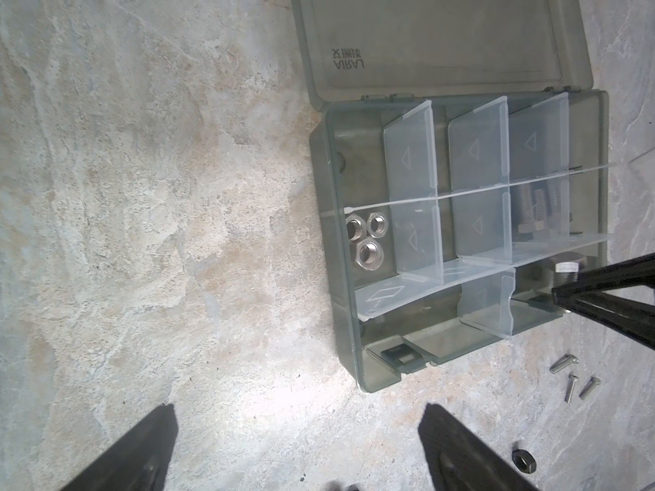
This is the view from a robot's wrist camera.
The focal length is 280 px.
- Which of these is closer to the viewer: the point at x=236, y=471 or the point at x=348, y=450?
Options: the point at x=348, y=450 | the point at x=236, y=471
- the point at x=236, y=471
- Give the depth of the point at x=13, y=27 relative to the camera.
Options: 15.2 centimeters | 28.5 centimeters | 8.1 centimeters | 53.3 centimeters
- 15.2 centimeters
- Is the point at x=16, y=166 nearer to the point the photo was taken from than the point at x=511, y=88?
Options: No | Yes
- Yes
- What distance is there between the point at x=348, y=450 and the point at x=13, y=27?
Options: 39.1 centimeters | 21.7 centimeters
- 39.1 centimeters
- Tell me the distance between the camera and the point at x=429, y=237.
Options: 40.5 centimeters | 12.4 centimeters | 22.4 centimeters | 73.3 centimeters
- 22.4 centimeters
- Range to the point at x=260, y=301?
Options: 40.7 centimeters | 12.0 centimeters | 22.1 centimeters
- 22.1 centimeters
